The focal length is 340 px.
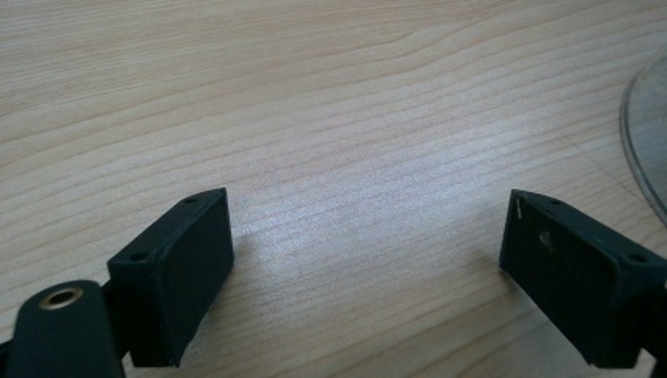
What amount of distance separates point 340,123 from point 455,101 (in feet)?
0.155

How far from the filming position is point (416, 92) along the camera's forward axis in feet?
0.448

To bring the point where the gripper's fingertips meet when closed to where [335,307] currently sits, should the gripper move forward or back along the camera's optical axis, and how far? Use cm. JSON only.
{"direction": "back", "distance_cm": 1.8}

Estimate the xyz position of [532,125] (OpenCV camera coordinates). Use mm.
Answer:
(76, -25, 130)

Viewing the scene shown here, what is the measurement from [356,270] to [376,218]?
0.060ft

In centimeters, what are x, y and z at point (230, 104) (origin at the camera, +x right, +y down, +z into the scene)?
(-3.9, -3.2, 12.9)

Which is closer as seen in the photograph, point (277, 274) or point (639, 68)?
point (277, 274)

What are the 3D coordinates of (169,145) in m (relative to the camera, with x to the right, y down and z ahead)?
(-0.058, -0.015, 0.119)

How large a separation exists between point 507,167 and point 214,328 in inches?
4.24

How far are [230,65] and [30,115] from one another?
0.074 metres

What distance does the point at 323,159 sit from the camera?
0.391 ft

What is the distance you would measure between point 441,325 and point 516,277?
0.079ft

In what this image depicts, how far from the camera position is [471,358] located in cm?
9.0

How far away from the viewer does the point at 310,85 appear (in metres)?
0.136

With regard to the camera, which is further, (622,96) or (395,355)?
(622,96)

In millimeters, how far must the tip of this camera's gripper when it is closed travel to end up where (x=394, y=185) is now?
14

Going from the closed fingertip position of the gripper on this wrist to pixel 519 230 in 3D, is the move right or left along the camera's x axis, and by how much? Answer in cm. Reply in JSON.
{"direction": "right", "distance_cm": 3.6}

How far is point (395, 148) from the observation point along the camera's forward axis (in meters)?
0.123

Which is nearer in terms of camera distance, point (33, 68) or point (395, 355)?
point (395, 355)

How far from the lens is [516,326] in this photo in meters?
0.095

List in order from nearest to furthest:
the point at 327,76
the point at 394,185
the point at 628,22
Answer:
the point at 394,185, the point at 327,76, the point at 628,22

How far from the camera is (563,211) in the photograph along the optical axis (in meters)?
0.075

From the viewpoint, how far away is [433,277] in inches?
3.96

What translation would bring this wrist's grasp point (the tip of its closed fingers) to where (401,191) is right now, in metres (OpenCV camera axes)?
(0.013, -0.007, 0.001)

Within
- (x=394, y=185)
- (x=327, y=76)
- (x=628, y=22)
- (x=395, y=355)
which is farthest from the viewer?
(x=628, y=22)

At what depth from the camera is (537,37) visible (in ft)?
0.513
